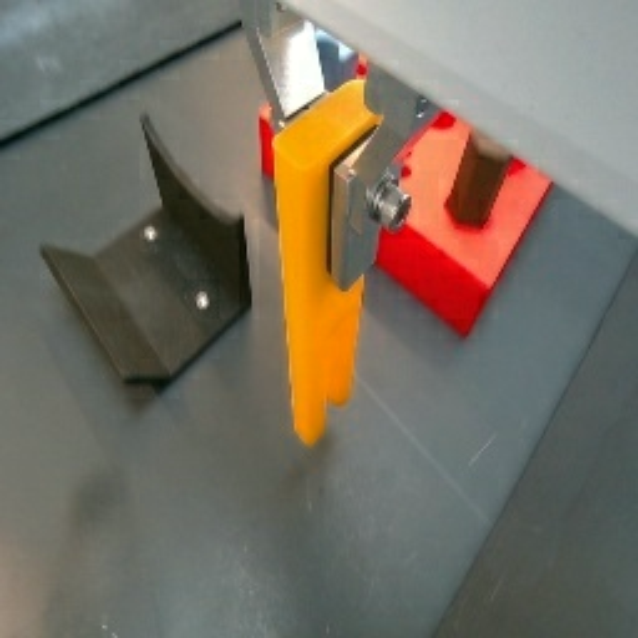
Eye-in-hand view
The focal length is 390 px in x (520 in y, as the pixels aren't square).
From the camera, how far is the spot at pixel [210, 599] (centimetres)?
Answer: Approximately 22.5 cm.
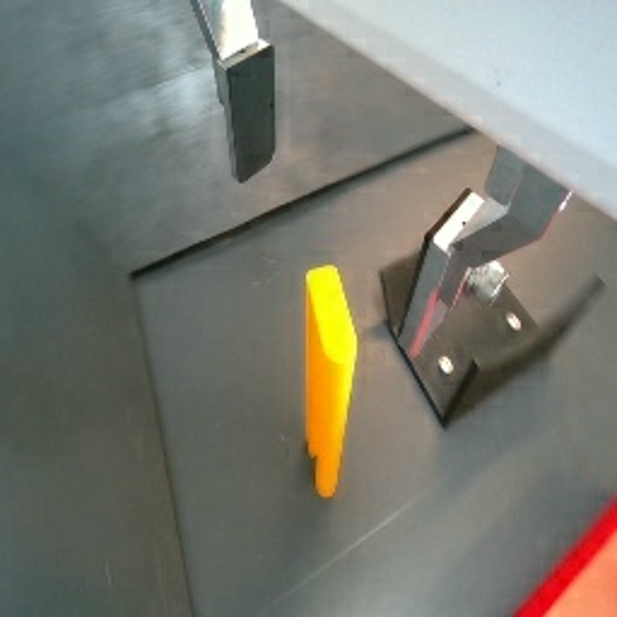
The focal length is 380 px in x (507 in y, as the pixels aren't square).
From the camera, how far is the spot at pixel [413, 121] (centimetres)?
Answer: Approximately 44.0 cm.
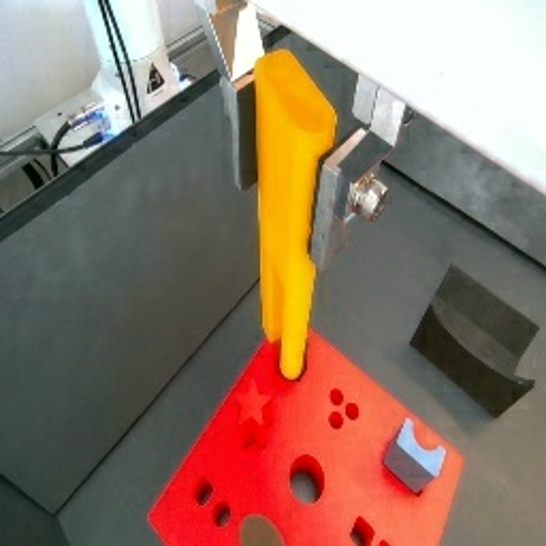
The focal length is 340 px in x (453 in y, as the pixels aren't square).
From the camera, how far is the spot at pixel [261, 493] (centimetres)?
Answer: Approximately 32.9 cm.
